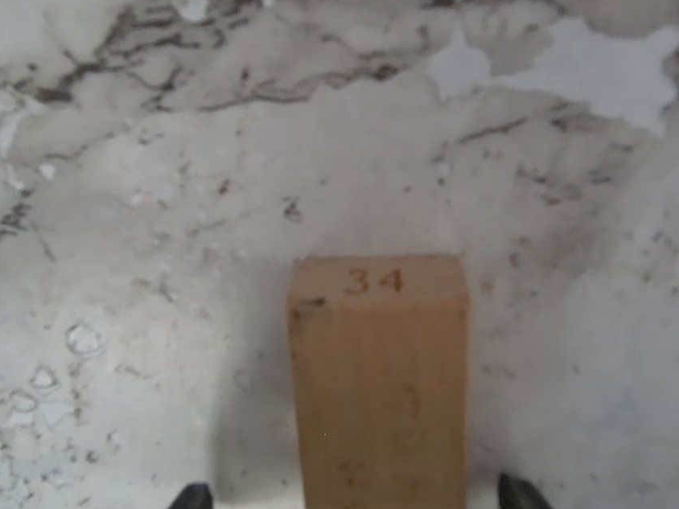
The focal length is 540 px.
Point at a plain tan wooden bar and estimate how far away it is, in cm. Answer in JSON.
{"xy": [377, 313], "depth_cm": 7.2}
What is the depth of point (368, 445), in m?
0.077
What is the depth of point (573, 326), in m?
0.084
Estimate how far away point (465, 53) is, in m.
0.073
